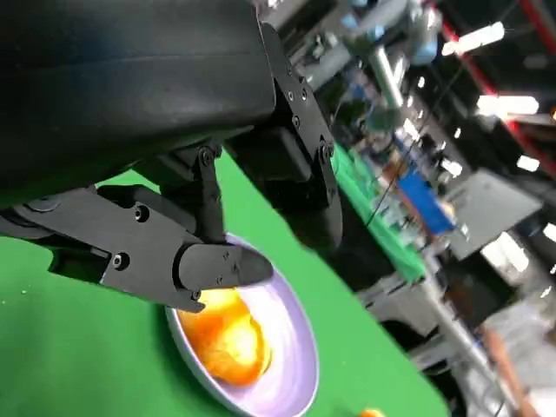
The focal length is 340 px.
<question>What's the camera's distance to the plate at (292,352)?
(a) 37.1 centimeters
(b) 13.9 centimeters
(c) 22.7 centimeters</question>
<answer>a</answer>
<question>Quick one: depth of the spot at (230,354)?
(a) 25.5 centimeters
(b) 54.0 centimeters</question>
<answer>a</answer>
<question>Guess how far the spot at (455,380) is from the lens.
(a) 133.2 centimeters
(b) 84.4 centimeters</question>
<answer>a</answer>
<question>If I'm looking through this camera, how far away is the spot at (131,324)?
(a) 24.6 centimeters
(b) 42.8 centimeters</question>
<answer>a</answer>
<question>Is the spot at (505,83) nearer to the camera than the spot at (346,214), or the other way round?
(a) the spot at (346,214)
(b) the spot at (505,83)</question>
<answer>a</answer>
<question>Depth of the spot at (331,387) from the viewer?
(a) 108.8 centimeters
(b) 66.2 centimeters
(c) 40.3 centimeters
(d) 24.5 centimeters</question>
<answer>c</answer>
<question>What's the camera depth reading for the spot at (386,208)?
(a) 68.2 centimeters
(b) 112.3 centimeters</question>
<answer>b</answer>
